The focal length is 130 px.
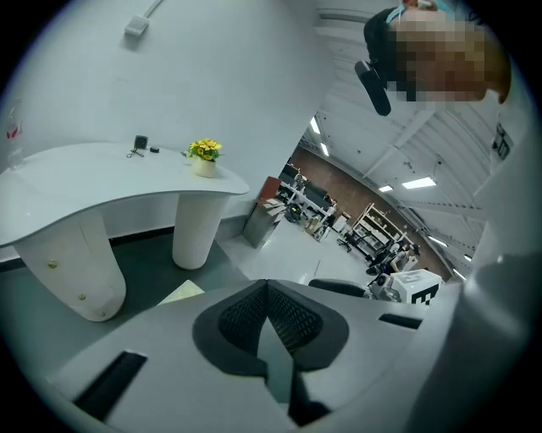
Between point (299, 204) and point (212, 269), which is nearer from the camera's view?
point (212, 269)

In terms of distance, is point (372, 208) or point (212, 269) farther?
point (372, 208)

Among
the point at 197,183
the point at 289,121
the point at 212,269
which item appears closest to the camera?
the point at 197,183

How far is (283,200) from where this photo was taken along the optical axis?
4.24 m

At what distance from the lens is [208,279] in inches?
33.95

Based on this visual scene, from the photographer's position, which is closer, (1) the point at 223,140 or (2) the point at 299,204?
(1) the point at 223,140

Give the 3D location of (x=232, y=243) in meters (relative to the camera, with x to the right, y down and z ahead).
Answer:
(-0.534, 0.399, 1.760)

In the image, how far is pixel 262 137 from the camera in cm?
114.1

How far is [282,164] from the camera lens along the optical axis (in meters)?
1.77

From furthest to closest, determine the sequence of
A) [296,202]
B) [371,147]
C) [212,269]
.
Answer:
[296,202] > [371,147] > [212,269]

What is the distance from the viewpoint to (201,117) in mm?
619

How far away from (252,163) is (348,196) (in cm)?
553.0

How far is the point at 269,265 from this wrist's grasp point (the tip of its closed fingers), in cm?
179.1

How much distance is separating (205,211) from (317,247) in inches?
118.70

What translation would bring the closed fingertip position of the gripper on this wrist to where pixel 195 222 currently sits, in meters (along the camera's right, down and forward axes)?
(-0.415, -0.013, 0.526)

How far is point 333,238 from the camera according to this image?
14.240 feet

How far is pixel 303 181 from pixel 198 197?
366.0cm

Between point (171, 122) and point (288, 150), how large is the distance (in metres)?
1.44

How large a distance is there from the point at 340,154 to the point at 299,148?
2294 millimetres

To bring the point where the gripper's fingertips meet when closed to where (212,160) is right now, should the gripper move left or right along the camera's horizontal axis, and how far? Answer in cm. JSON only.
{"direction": "left", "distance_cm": 26.2}

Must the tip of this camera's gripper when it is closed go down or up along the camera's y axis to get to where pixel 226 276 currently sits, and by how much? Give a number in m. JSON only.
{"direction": "down", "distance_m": 0.454}

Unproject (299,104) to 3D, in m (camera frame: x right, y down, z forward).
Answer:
(0.334, -1.256, 1.144)

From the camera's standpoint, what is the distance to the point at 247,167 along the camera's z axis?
1271mm

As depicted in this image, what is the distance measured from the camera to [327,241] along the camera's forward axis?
12.401 feet

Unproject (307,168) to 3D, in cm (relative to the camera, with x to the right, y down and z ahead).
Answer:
(189.8, -233.9, 598.6)

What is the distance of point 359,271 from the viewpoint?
309.1cm

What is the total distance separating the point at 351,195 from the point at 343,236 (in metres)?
1.91
